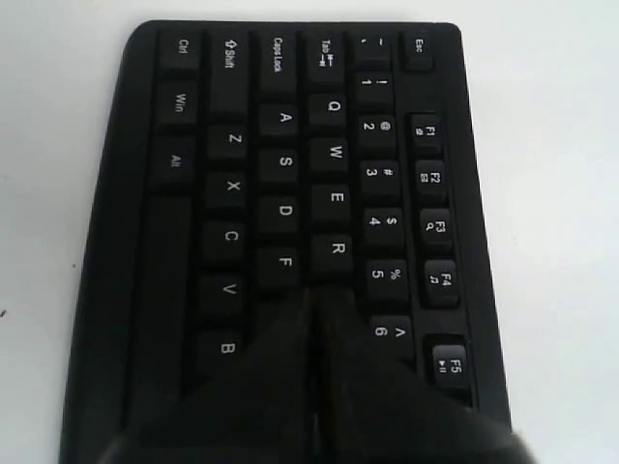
Query: Approach-axis distance from fingertips to the keyboard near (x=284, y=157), please.
(1) 7.2 cm
(2) 4.0 cm
Result: (1) 7.2 cm
Query: Is the keyboard on the gripper's line, within 2 cm?
(1) Yes
(2) No
Result: (2) No
